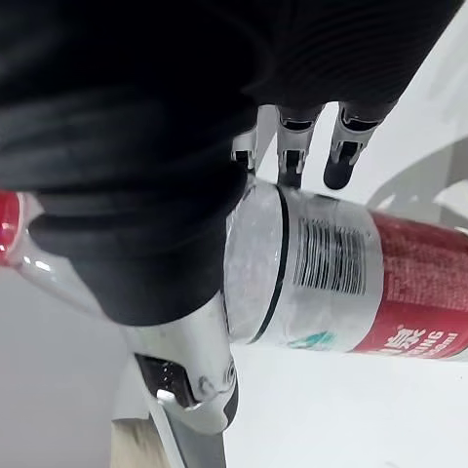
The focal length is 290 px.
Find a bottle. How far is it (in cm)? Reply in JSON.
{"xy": [328, 273], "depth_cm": 9.1}
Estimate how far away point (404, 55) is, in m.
0.06
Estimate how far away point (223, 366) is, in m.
0.08
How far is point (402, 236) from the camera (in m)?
0.10
